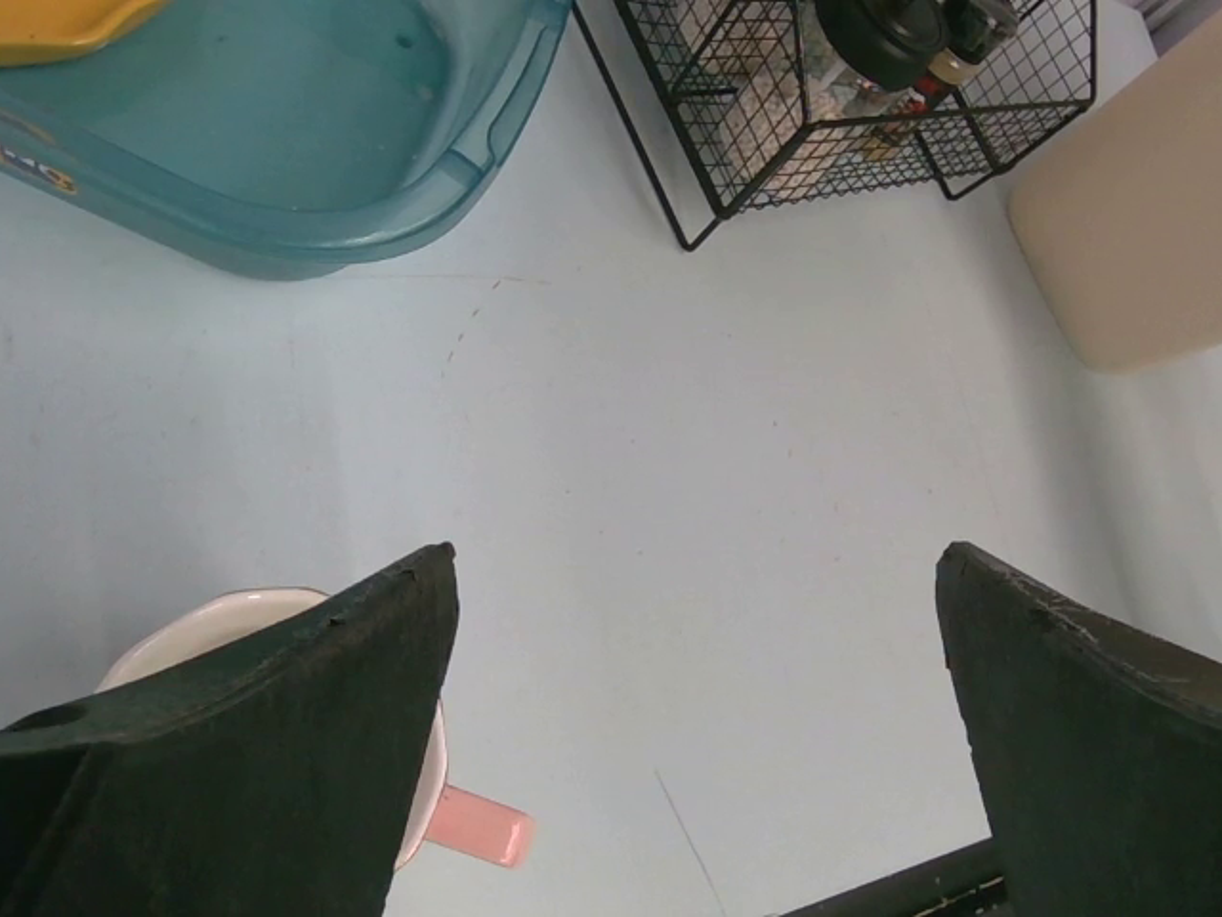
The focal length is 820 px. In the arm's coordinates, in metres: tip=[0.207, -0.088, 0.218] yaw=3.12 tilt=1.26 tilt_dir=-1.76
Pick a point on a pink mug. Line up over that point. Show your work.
Pink mug: pixel (457, 820)
Where the gripper would land: (446, 672)
Gap right in the image ≈ -0.013 m
Gap up in the image ≈ -0.049 m
Image right, in the arm's axes = (cos(yaw), sin(yaw)) = (cos(3.12), sin(3.12)) = (-1.000, 0.022)
Image up, in the arm's axes = (-sin(yaw), cos(yaw)) = (-0.022, -1.000)
Move = gap right * image right + gap up * image up = -0.013 * (-1.000, 0.022) + (-0.049) * (-0.022, -1.000) = (0.014, 0.049) m
Target = tip + move = (0.207, -0.088) + (0.014, 0.049) = (0.221, -0.039) m
Distance to move = sqrt(0.014^2 + 0.049^2) = 0.051 m
Lined up already (within 0.02 m)? 0.051 >= 0.02, so no
